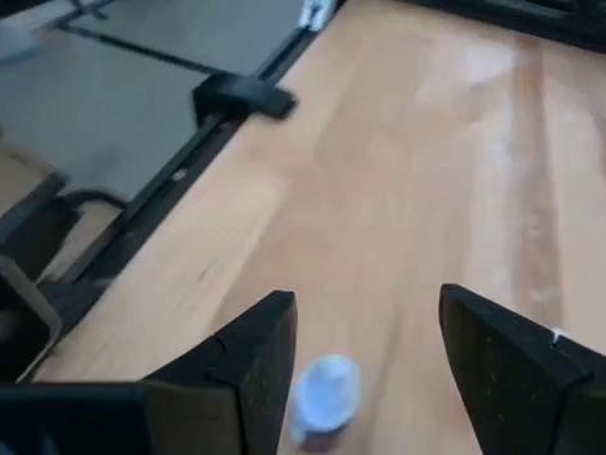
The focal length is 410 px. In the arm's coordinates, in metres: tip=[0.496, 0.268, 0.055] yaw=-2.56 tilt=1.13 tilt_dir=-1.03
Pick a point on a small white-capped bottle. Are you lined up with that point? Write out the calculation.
Small white-capped bottle: pixel (327, 392)
Spot straight below the gripper: (345, 384)
Gap right in the image ≈ -0.010 m
Gap up in the image ≈ -0.019 m
Image right, in the arm's axes = (cos(yaw), sin(yaw)) = (cos(-2.56), sin(-2.56)) = (-0.836, -0.549)
Image up, in the arm's axes = (-sin(yaw), cos(yaw)) = (0.549, -0.836)
Move = gap right × image right + gap up × image up = -0.010 × (-0.836, -0.549) + (-0.019) × (0.549, -0.836) = (-0.002, 0.021) m
Goal = tip + move = (0.496, 0.268) + (-0.002, 0.021) = (0.494, 0.289) m
Length of the move = √((-0.002)² + 0.021²) = 0.021 m
Lined up (within 0.02 m)? 0.021 ≥ 0.02, so no
